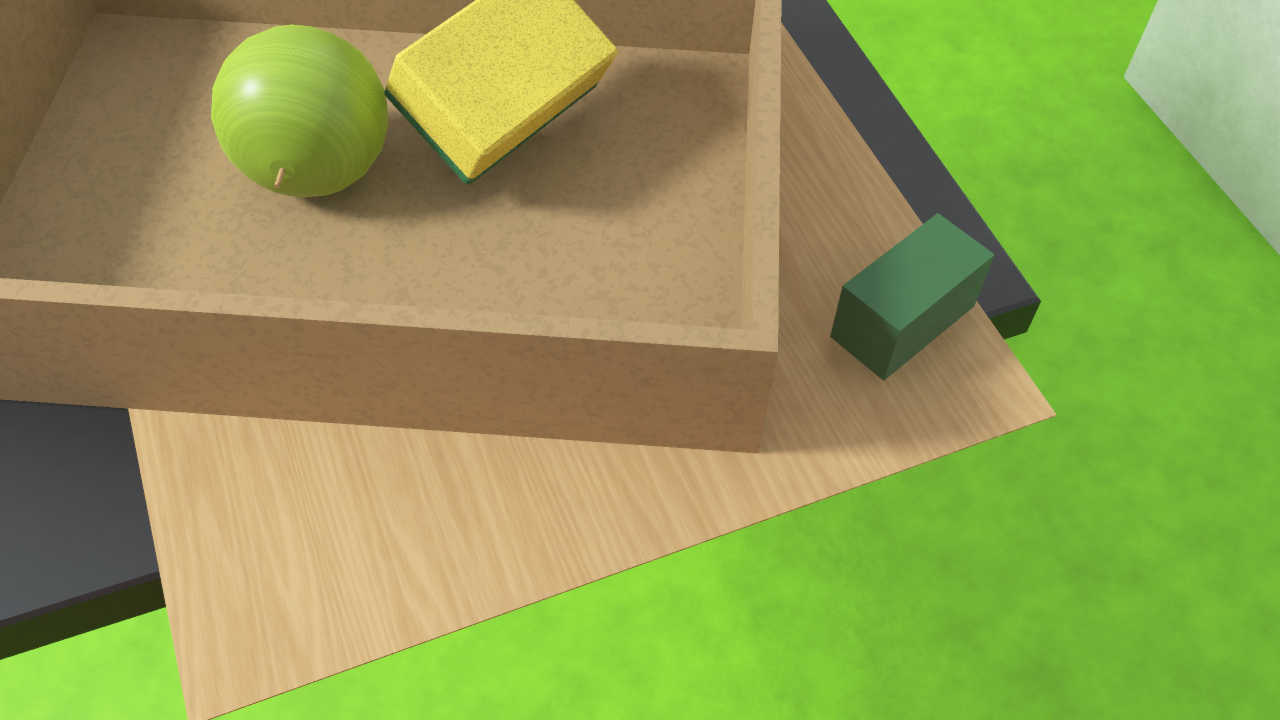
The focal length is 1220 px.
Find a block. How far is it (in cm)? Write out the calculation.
Pixel: (910, 295)
Opposite edges: (844, 348), (975, 240)
Size in the image = √((975 − 844)² + (348 − 240)²) = 170 px
Actual size ≈ 7.5 cm
Depth = focal length × actual size ÷ size in the image = 1220 × 7.5 ÷ 170 = 53.8 cm
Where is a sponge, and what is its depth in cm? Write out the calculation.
Pixel: (497, 77)
Opposite edges: (456, 14), (543, 126)
Size in the image = √((543 − 456)² + (126 − 14)²) = 142 px
Actual size ≈ 6.4 cm
Depth = focal length × actual size ÷ size in the image = 1220 × 6.4 ÷ 142 = 55.0 cm
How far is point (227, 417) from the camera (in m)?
0.529
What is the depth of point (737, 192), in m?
0.606
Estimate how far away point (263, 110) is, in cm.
53.8
